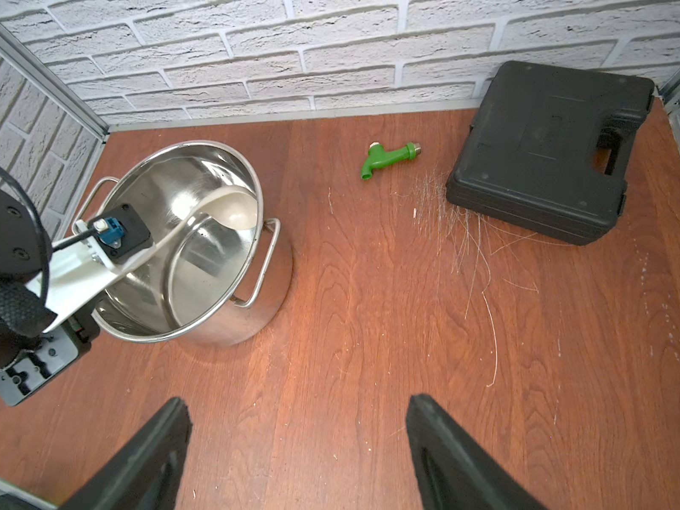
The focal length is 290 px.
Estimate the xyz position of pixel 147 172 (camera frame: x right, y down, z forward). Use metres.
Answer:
(-0.309, -0.124, 0.418)

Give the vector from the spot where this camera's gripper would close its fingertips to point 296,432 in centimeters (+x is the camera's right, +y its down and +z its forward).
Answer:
(-5.1, 18.1, 30.4)

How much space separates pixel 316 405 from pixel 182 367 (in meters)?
0.230

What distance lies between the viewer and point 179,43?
507 millimetres

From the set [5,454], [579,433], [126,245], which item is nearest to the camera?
[126,245]

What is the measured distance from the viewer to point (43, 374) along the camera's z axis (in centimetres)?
18.2

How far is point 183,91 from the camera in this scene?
1.970ft

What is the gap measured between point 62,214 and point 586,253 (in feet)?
3.447

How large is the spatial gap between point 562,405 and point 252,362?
0.405m

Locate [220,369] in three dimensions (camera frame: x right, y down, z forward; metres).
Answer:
(-0.193, 0.171, 0.438)

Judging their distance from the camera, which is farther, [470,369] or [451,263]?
[451,263]

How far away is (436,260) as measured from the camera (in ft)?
1.520

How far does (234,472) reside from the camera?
389 millimetres

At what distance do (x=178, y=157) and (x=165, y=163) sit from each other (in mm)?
26

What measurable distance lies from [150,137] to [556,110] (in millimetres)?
803

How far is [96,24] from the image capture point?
18.89 inches

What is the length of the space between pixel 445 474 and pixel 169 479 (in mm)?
77

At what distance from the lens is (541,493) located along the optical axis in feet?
1.181

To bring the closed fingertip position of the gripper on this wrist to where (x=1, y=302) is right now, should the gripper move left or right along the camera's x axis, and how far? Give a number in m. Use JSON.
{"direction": "left", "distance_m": 0.155}

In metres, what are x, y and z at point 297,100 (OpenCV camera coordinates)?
(-0.094, -0.309, 0.600)

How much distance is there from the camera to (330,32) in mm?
482

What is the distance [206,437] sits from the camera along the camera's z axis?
407mm

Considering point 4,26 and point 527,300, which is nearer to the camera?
point 527,300

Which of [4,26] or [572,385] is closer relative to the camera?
[572,385]

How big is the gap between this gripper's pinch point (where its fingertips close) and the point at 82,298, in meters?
0.199

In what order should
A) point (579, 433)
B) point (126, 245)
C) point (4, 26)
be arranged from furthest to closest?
1. point (4, 26)
2. point (579, 433)
3. point (126, 245)

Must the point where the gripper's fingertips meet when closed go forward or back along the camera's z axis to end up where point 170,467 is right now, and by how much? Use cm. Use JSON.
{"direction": "back", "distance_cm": 1.7}
